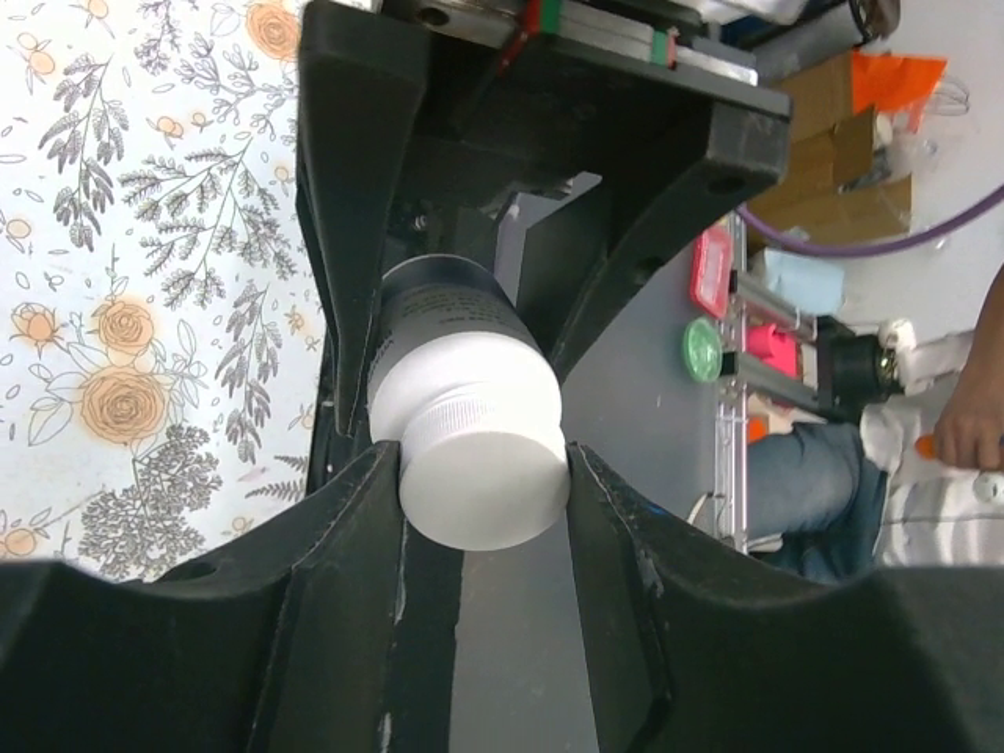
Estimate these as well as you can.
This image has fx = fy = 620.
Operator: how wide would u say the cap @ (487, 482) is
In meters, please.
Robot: 0.036 m.
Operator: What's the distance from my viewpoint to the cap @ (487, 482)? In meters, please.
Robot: 0.136 m.
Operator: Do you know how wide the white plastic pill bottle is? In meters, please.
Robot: 0.048 m.
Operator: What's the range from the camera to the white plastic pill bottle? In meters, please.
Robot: 0.139 m.
